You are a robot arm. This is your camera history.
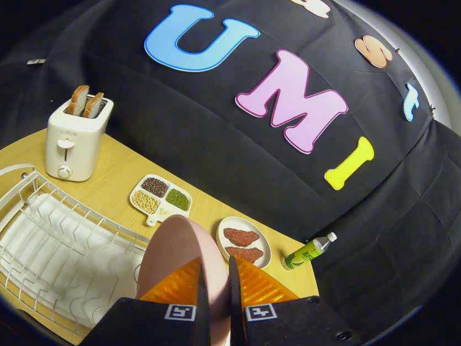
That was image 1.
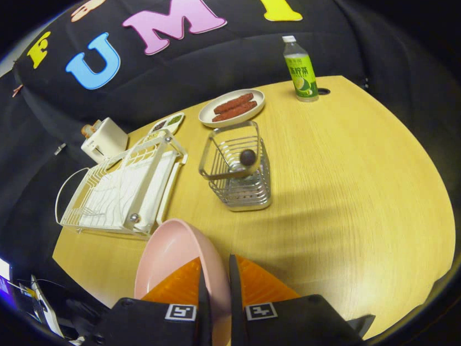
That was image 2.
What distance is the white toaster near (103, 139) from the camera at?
53.2 cm
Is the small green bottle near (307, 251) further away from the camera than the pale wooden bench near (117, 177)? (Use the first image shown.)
Yes
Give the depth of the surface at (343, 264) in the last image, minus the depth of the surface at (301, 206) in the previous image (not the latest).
-61.3 cm
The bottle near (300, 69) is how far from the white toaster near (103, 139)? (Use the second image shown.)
66.1 cm
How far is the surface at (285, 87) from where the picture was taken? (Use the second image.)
53.0 cm
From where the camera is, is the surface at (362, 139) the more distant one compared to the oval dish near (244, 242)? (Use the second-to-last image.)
Yes
